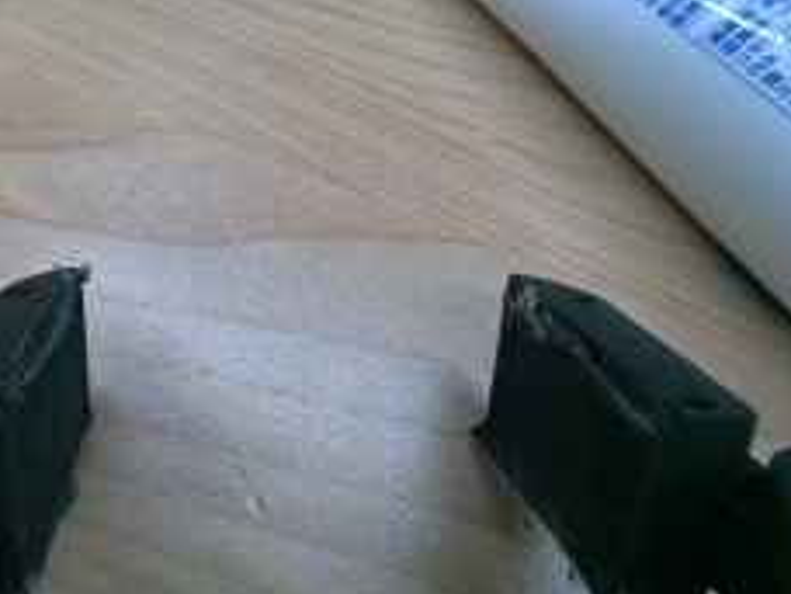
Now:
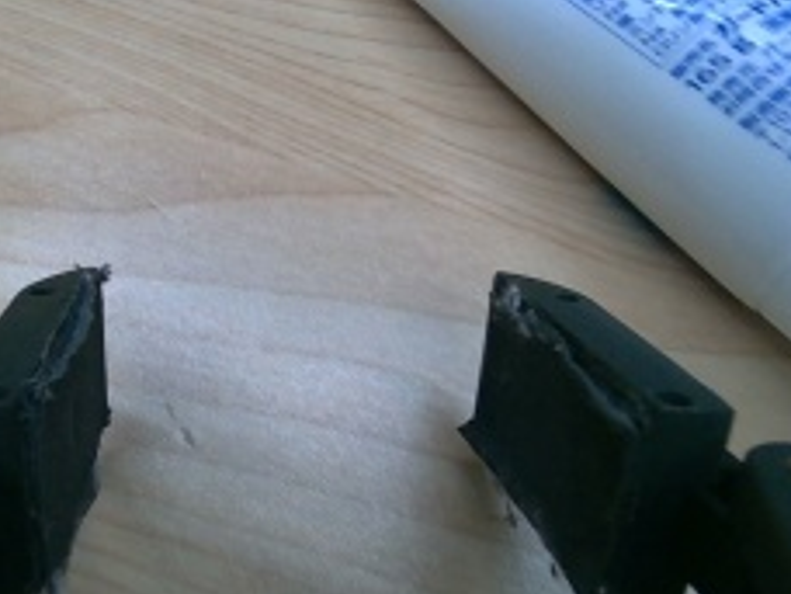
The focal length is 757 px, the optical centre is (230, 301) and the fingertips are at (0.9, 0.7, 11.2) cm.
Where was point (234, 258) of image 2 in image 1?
[314, 305]
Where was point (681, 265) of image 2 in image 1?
out of view
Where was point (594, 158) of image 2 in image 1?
[716, 222]
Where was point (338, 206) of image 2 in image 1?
[427, 254]
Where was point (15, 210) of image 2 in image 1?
[77, 234]
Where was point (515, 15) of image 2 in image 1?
[638, 62]
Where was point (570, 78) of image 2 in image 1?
[699, 135]
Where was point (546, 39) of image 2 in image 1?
[673, 91]
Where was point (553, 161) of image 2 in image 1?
[663, 221]
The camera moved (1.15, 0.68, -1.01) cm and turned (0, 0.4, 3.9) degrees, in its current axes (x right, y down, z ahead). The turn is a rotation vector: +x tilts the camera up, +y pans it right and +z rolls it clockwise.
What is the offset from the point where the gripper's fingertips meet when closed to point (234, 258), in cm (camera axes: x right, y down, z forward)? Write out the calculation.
Match in image 1: (314, 305)
Lens distortion: small
Without the rotation = (314, 305) rotated by (0, -0.4, -3.9) degrees = (309, 299)
Parallax in x = 309 - 234 = 75 px
Pixels from centre = 309 - 230 = 79 px
Depth = (focal length * move right - pixels from centre * move ahead) / parallax = (757 * 1.15 - 79 * (-1.01)) / 75 = (870.55 - (-79.79)) / 75 = 950.34 / 75 = 12.7 cm
Right of the camera = (x - centre x) * depth / focal length = (234 - 230) * 12.7 / 757 = 0.1 cm
Down from the camera = (y - centre y) * depth / focal length = (258 - 301) * 12.7 / 757 = -0.7 cm
Offset = (right, down, depth) - fingertips = (0.1, -0.7, 12.7) - (0.9, 0.7, 11.2) = (-0.8, -1.4, 1.5) cm
Between the fingers? no
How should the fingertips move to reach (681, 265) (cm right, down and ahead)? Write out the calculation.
Match in image 1: out of view, so can't triangulate
Depth by eye: about 12.4 cm
Right of the camera = (x - centre x) * depth / focal length = (681 - 230) * 12.4 / 757 = 7.4 cm
Down from the camera = (y - centre y) * depth / focal length = (265 - 301) * 12.4 / 757 = -0.6 cm
Offset = (right, down, depth) - fingertips = (7.4, -0.6, 12.4) - (0.9, 0.7, 11.2) = (6.5, -1.3, 1.2) cm
Between the fingers? no
